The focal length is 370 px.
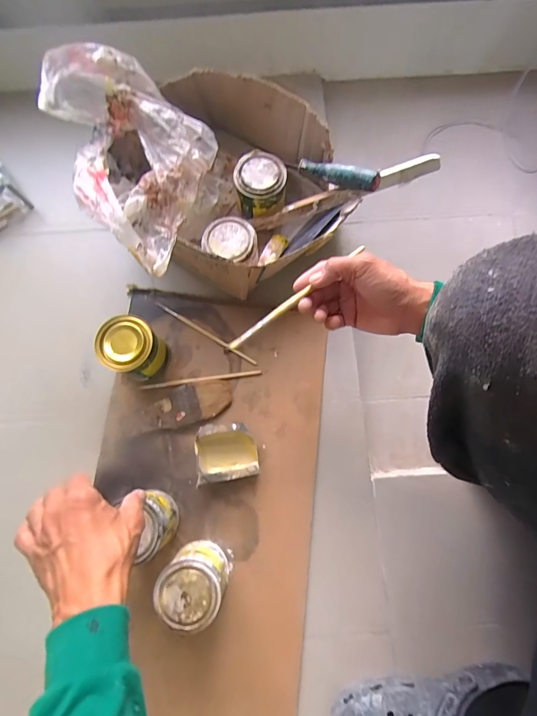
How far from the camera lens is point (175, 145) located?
1.577ft

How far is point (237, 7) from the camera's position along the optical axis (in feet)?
1.857

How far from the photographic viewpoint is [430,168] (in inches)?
20.14

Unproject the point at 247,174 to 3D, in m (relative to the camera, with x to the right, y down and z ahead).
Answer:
(-0.030, -0.257, 0.525)

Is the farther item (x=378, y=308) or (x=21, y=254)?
(x=21, y=254)

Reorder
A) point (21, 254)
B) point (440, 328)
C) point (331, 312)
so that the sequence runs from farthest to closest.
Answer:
1. point (21, 254)
2. point (331, 312)
3. point (440, 328)

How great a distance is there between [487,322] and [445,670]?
0.502 meters

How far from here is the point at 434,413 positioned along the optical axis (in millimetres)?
232

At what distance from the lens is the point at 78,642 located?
248 millimetres

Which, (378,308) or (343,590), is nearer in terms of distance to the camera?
(378,308)

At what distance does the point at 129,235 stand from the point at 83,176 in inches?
3.39

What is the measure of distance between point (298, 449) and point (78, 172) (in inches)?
16.93

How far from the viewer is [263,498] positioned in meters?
0.502

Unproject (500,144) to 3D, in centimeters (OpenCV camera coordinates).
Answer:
(42.1, -38.5, 67.4)

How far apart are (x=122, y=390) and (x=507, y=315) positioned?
0.483 m

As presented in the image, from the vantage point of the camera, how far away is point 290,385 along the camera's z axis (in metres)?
0.542

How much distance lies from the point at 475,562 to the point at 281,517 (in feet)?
0.881

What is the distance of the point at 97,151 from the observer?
1.424ft

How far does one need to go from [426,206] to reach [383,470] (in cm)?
43.8

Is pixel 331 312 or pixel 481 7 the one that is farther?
pixel 481 7

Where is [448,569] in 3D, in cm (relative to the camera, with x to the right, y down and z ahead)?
(24.4, 28.7, 49.7)

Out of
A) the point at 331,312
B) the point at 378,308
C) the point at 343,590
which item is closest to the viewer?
the point at 378,308

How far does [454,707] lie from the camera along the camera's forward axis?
398 mm
